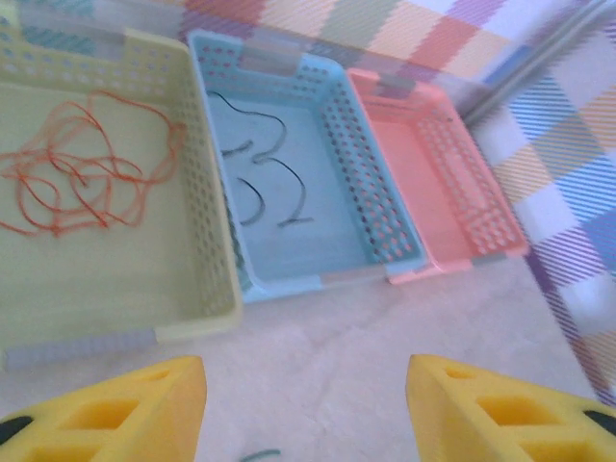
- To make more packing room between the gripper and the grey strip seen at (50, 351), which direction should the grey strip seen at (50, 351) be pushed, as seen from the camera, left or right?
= left
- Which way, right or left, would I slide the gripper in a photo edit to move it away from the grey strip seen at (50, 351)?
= right
